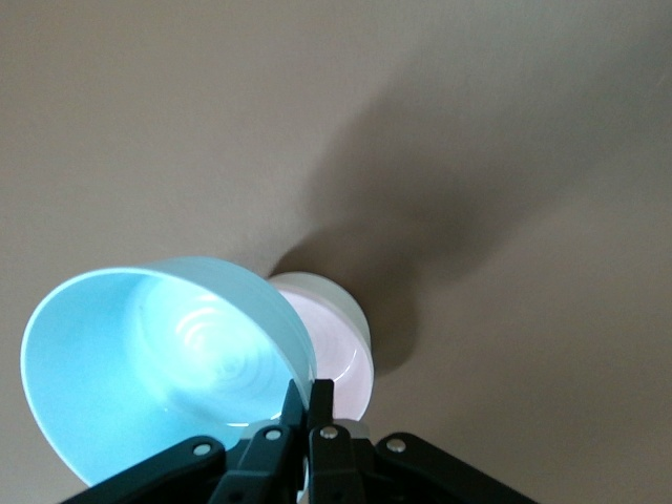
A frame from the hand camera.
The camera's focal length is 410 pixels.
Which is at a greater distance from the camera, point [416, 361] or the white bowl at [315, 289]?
Point [416, 361].
